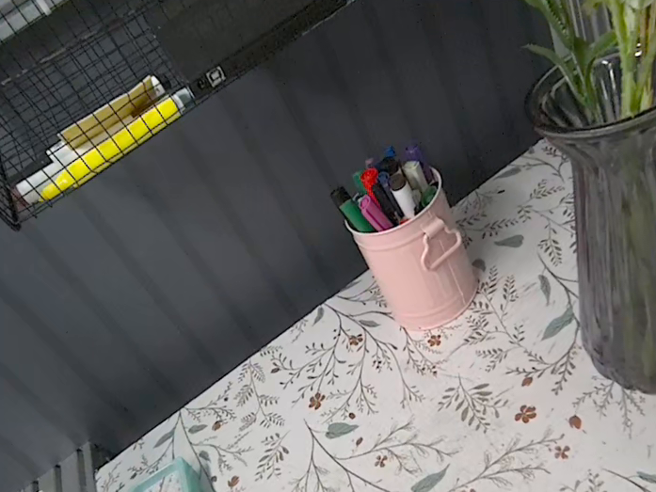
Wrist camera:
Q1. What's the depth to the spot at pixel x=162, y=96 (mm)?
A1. about 515 mm

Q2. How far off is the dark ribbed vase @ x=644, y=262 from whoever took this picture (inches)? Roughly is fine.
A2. about 15 in

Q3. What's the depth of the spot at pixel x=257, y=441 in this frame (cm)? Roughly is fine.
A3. about 60 cm

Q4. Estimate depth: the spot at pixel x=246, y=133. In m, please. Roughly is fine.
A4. about 0.69 m

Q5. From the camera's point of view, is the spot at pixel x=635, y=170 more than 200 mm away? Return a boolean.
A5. true

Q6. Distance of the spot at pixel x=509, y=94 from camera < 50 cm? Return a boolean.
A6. false

